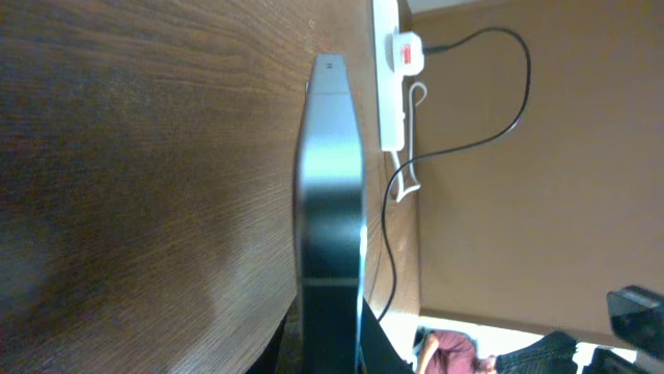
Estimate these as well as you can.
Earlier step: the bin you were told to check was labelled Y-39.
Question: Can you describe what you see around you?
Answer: My gripper is in the middle of the view, over a dark brown wood-grain surface. Near the top there is a white power strip with a white plug, along with a black cable and a white one. A plain brown surface fills much of the right side, and there are some partly visible, unclear shapes at the bottom right.

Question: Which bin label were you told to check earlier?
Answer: I was told to check the bin labelled Y-39.

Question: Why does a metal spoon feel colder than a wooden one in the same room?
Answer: Metal conducts heat away from the hand faster than wood does.

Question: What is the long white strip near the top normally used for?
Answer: It is normally used to supply mains power to several plugged-in devices.

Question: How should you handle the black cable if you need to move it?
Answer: I should lift it gently without tugging, so it isn't strained or pulled loose.

Question: Which is nearer in depth, the point at <451, 351> or the point at <331, 208>?
Answer: The point at <331, 208> is nearer the lens.

